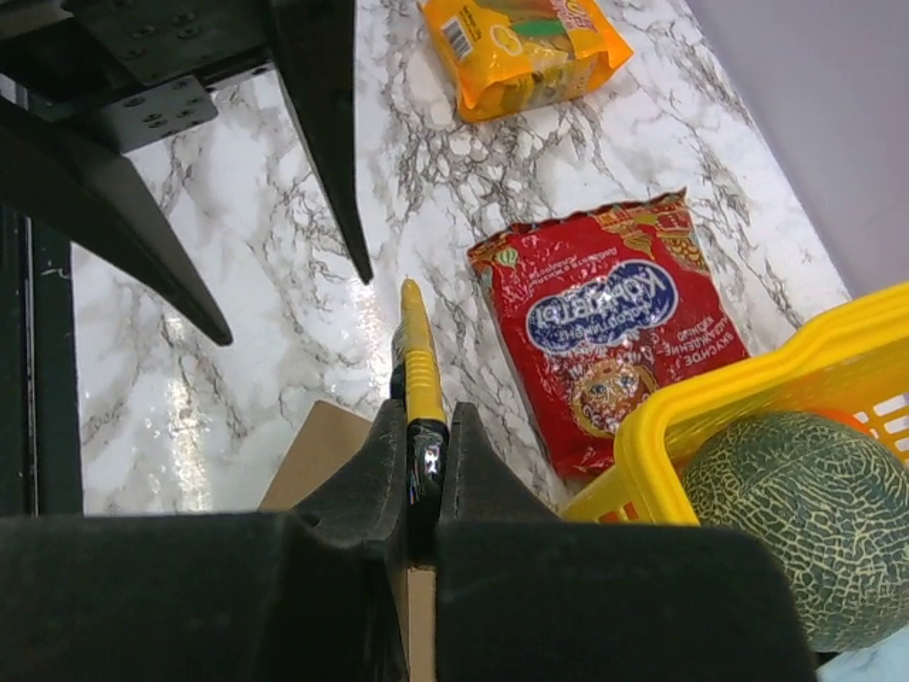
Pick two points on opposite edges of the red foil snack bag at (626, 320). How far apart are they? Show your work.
True span ≈ 18.0 cm
Opposite edges: (515, 365), (714, 286)
Apparent span = √((714 − 515)² + (365 − 286)²) = 214 px
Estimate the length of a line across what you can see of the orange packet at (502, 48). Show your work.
True span ≈ 17.3 cm
Opposite edges: (445, 63), (608, 23)
Apparent span = √((608 − 445)² + (63 − 23)²) = 168 px
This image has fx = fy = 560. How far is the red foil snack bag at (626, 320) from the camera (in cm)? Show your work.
Depth = focal length × true span / apparent span = 560 × 18.0 / 214 = 47.1 cm
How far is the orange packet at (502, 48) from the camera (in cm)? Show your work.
Depth = focal length × true span / apparent span = 560 × 17.3 / 168 = 57.7 cm
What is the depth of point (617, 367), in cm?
43.9
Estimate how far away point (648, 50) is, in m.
0.648
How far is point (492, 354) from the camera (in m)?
0.482
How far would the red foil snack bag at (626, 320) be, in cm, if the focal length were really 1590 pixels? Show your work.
Depth = focal length × true span / apparent span = 1590 × 18.0 / 214 = 133.7 cm
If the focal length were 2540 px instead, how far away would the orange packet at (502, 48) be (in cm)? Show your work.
Depth = focal length × true span / apparent span = 2540 × 17.3 / 168 = 261.6 cm
